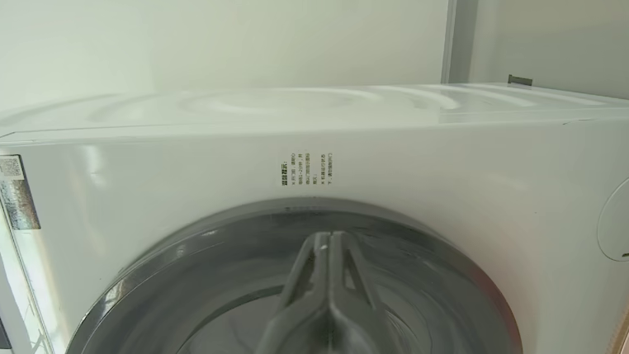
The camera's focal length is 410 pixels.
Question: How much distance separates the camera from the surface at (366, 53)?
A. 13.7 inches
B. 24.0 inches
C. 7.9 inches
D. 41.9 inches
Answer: D

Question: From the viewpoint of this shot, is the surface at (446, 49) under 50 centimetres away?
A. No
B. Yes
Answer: A

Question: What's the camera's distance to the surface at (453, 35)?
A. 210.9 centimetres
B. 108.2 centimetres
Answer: B

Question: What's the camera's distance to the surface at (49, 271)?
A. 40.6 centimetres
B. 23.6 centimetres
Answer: A

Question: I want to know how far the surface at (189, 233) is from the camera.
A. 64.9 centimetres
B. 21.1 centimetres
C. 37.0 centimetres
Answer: C

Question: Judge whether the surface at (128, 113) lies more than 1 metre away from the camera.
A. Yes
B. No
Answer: B

